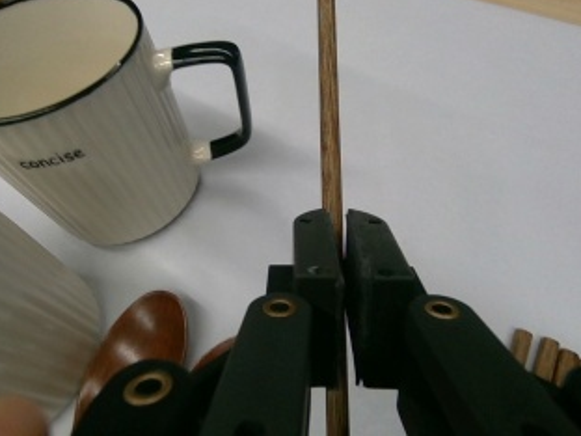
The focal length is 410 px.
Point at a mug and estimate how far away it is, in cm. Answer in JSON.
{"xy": [51, 110], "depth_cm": 14.0}
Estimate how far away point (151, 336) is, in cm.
18.4
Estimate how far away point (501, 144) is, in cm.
24.0
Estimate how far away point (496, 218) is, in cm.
21.3
